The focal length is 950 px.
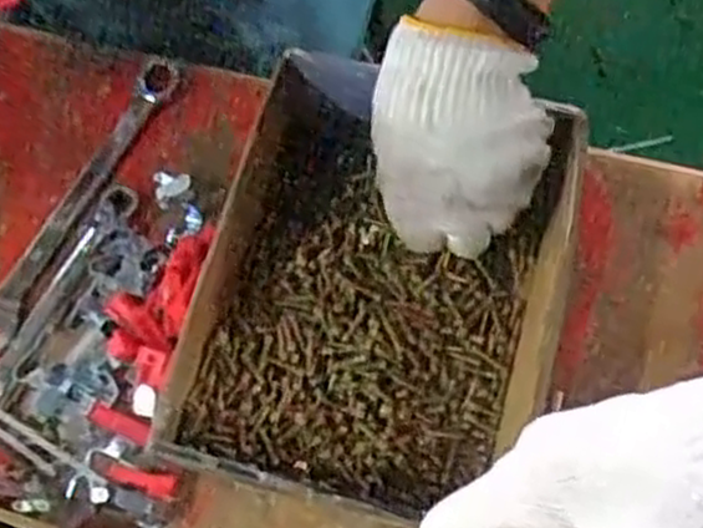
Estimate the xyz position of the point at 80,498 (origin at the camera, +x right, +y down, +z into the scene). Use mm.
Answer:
(-152, 131, 538)

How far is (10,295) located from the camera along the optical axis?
0.591 m

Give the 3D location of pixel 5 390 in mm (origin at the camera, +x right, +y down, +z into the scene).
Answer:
(-205, 75, 574)

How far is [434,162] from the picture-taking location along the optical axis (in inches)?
19.36

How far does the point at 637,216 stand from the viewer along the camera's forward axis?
59.4cm

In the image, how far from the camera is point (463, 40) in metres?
0.483

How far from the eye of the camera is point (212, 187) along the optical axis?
2.043 feet

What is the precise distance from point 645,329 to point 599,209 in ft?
0.264

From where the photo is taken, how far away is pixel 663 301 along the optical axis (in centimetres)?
57.7

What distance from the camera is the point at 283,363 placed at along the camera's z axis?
550 mm

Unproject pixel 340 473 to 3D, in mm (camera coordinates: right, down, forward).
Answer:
(-6, 114, 519)

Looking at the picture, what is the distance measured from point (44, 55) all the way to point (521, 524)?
1.661 feet

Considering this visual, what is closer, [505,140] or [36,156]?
[505,140]

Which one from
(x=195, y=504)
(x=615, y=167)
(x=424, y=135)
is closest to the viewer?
(x=424, y=135)

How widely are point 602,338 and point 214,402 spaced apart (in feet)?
0.763

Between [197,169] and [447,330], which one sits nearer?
[447,330]

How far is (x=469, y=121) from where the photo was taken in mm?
490

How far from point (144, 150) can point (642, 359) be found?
339 mm

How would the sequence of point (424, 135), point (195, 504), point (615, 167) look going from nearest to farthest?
point (424, 135) → point (195, 504) → point (615, 167)

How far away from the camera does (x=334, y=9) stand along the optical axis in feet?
2.469

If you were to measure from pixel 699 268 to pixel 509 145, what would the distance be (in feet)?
0.553

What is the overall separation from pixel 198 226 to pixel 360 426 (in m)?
0.166

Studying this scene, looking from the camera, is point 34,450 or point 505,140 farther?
point 34,450
